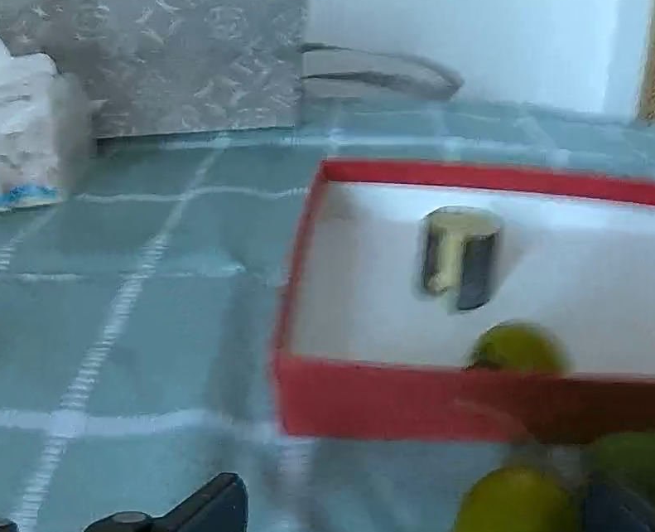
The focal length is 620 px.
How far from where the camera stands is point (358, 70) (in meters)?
0.620

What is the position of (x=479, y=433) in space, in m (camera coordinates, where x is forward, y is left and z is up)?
(0.199, -0.051, -0.056)

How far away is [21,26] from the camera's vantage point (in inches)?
17.48

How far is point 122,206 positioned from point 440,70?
366 mm

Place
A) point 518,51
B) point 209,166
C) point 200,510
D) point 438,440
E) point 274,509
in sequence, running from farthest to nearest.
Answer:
point 518,51
point 209,166
point 438,440
point 274,509
point 200,510

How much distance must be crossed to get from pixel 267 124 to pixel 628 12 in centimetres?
53.5

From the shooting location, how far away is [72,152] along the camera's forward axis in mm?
406

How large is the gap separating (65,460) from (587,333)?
21.8cm

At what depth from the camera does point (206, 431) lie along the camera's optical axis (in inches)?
8.08

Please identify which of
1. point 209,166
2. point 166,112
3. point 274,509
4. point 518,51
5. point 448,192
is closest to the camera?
point 274,509

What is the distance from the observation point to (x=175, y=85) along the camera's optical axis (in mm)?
480

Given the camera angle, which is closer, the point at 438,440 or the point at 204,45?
the point at 438,440

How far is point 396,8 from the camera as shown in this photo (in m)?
0.742

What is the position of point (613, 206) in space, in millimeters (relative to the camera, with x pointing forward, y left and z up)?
(346, -170, 39)

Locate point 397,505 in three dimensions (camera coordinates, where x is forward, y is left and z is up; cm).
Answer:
(17.8, -2.0, -7.2)

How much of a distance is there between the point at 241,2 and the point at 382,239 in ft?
0.848

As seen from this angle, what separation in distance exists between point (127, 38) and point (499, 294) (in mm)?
366

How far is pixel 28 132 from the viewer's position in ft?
1.181

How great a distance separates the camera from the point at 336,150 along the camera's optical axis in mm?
468

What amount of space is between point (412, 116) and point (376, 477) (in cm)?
43.1

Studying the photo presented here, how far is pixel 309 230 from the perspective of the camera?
296 mm

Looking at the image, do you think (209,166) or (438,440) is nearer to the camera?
(438,440)

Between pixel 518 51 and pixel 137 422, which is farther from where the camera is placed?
pixel 518 51
